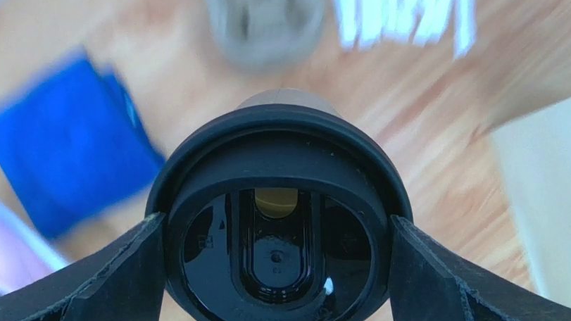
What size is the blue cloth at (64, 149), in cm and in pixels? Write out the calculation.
Physical size ≈ 15.7 cm
Edge pixels: (9, 181), (135, 110)
Size in the image = √((135 - 9)² + (181 - 110)²) = 145 px
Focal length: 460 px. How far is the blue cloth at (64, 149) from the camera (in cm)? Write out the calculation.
Depth = focal length · physical size / size in the image = 460 · 15.7 / 145 = 49.8 cm
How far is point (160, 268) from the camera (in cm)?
13.1
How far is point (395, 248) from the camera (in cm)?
13.3
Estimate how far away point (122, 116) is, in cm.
48.6
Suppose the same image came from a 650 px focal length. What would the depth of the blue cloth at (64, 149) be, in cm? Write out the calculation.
Depth = focal length · physical size / size in the image = 650 · 15.7 / 145 = 70.4 cm
